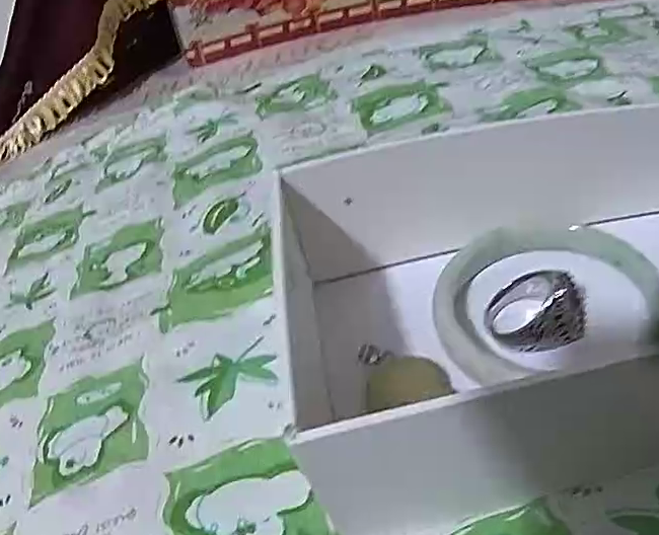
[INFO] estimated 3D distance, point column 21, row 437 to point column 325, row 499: 12.5 cm
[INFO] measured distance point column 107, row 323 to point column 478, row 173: 13.9 cm
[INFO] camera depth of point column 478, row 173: 18.3 cm
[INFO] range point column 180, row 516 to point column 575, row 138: 15.4 cm
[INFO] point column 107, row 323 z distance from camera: 22.0 cm
